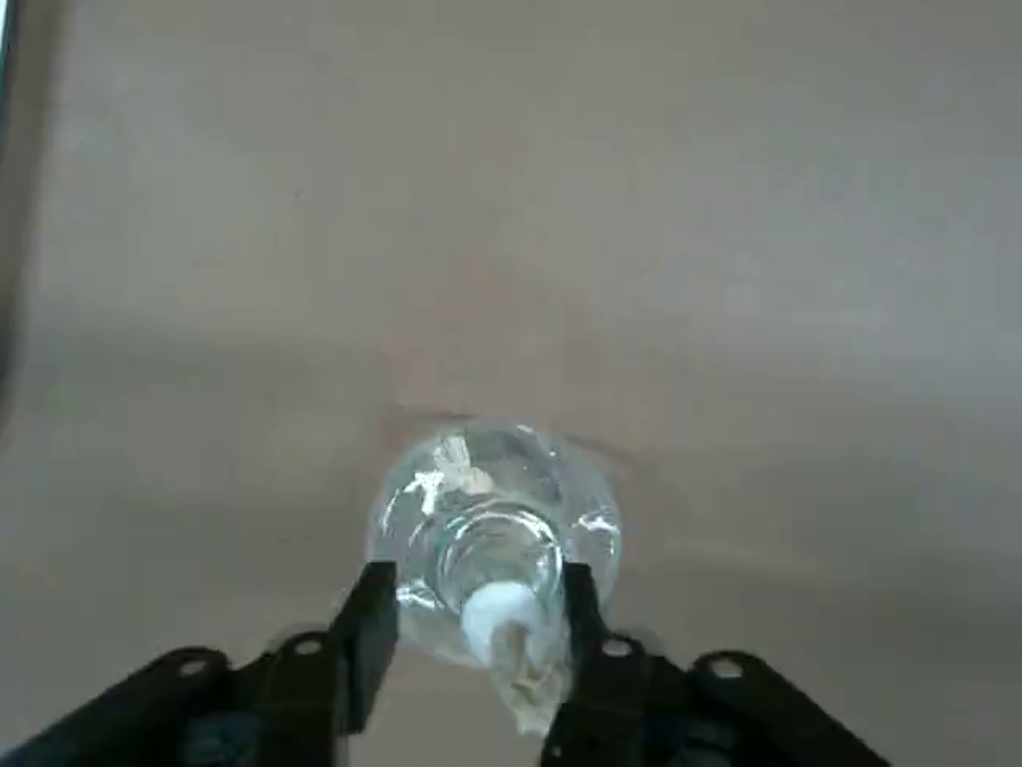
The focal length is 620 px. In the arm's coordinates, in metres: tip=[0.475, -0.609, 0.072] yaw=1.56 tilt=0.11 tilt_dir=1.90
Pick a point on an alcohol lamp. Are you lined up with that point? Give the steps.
Alcohol lamp: at (497, 542)
Where the gripper would land: (480, 593)
Gap right in the picture: about 0.005 m
Gap up in the picture: about 0.010 m
Picture right, in the arm's axes = (cos(yaw), sin(yaw)) = (cos(1.56), sin(1.56)) = (0.011, 1.000)
Picture up, in the arm's axes = (-sin(yaw), cos(yaw)) = (-1.000, 0.011)
Move = gap right * picture right + gap up * picture up = 0.005 * (0.011, 1.000) + 0.010 * (-1.000, 0.011) = (-0.010, 0.005) m
Goal = tip + move = (0.475, -0.609) + (-0.010, 0.005) = (0.465, -0.604) m
Distance to move = sqrt((-0.010)^2 + 0.005^2) = 0.011 m
Lined up (within 0.02 m)? 0.011 < 0.02, so yes
